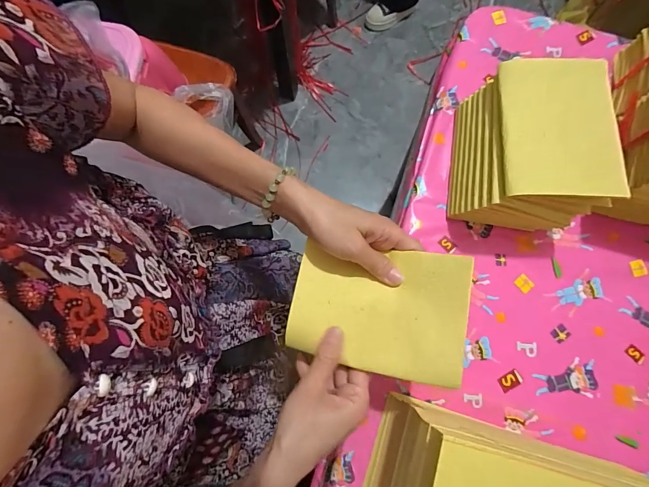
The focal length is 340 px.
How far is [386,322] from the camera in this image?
0.319 meters

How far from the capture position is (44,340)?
17.2cm

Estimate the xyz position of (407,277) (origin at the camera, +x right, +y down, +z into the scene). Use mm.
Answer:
(78, 32, 323)

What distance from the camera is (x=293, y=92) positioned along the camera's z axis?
1344 mm

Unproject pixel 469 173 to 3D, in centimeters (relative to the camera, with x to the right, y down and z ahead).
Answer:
(17.9, -8.6, 42.2)

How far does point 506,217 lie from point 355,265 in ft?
0.706

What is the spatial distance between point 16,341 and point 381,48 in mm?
1483

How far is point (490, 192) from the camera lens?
14.80 inches

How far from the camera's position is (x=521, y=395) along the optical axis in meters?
0.415

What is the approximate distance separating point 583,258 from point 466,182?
0.614 ft

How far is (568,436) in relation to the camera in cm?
40.5

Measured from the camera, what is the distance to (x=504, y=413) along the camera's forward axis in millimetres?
410

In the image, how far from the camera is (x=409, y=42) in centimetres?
133.5

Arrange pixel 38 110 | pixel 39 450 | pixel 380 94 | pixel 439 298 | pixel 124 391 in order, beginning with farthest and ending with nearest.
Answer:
pixel 380 94, pixel 439 298, pixel 124 391, pixel 38 110, pixel 39 450

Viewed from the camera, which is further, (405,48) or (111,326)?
(405,48)

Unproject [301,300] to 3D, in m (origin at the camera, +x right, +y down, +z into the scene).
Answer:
(-0.023, 0.055, 0.331)

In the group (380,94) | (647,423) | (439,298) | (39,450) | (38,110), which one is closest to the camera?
(39,450)

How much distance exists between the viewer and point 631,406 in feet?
1.353

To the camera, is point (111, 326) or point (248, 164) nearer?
point (111, 326)

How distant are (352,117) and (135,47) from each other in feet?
2.545

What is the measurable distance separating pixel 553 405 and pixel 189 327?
42.7 cm

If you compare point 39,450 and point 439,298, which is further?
point 439,298

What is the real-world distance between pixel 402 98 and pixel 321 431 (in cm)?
128.5
